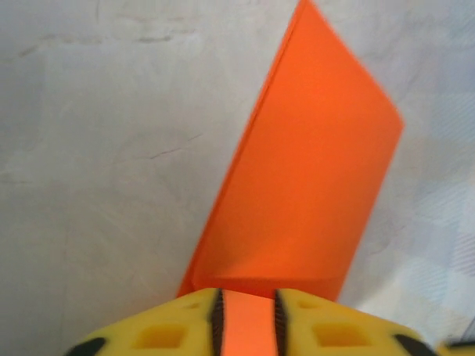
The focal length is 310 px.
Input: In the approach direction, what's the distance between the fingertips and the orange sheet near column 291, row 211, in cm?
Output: 3.6
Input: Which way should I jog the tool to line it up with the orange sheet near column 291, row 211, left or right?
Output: right
